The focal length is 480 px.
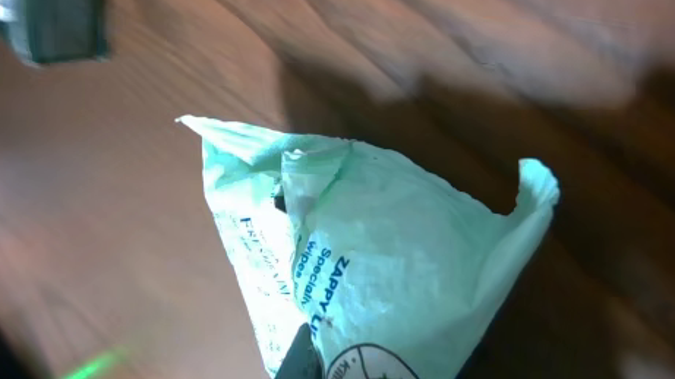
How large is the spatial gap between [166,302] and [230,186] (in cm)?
10.4

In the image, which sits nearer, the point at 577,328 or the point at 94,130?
the point at 577,328

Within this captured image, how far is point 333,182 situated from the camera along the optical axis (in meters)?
0.087

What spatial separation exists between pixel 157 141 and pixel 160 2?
0.045 metres

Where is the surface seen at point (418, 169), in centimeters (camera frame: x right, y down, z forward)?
(1.5, -0.4, 8.9)

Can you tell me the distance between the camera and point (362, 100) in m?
0.100

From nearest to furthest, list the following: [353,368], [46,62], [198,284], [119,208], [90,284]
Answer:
1. [353,368]
2. [46,62]
3. [198,284]
4. [119,208]
5. [90,284]

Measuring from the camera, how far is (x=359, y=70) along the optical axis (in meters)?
0.098

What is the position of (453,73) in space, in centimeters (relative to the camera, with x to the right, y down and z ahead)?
(2.1, -2.1, 8.5)

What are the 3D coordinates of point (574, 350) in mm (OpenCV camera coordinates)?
(44, 30, 87)

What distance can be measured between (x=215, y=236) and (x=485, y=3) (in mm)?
108

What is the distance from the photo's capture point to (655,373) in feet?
0.260

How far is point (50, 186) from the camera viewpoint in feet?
0.767

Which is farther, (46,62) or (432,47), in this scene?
(46,62)

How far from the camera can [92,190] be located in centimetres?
20.4

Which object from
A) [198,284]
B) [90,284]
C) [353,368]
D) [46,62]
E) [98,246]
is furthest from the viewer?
[90,284]

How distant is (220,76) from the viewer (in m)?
0.127

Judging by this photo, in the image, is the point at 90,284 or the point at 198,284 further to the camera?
the point at 90,284

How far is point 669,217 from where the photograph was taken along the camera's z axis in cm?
7.0

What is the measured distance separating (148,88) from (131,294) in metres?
0.106

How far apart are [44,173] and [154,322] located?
9.5 centimetres

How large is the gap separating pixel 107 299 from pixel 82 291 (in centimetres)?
3.1

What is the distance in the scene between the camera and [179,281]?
179 mm
